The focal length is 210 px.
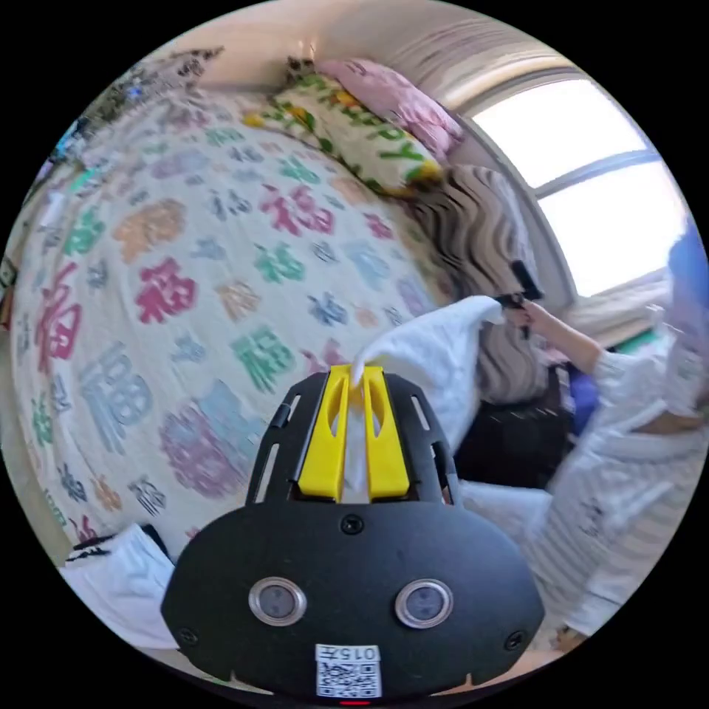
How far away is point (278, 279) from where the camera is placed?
1.252 ft

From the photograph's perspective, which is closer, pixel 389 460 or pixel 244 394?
pixel 389 460

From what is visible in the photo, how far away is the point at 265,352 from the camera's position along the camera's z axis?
0.343 metres

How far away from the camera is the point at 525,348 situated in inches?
26.85

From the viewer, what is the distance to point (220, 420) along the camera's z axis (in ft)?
0.907

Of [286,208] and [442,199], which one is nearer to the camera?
[286,208]

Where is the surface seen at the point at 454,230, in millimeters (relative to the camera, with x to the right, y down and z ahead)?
(418, -564, 730)

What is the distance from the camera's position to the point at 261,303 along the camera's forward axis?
13.96 inches

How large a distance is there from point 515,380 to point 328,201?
0.956 m

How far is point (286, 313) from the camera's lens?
0.379m

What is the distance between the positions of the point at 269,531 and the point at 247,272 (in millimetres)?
421

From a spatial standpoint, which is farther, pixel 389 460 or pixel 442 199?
pixel 442 199

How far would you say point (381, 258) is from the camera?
0.597 meters

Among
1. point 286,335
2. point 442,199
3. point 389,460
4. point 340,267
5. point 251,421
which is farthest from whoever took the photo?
point 442,199

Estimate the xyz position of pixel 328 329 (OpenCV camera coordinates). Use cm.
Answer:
(-6.1, -6.5, 42.4)

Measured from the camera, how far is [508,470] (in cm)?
61.4

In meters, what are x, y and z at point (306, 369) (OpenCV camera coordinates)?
(-0.095, 0.015, 0.379)

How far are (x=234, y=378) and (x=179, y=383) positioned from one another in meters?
0.094

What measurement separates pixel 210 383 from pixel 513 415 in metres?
1.059

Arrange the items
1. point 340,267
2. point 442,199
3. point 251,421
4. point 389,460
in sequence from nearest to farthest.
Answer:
point 389,460
point 251,421
point 340,267
point 442,199

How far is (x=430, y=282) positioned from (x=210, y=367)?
30.57 inches

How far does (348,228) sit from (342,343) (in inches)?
14.53

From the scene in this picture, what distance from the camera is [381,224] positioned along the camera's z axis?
0.659 metres
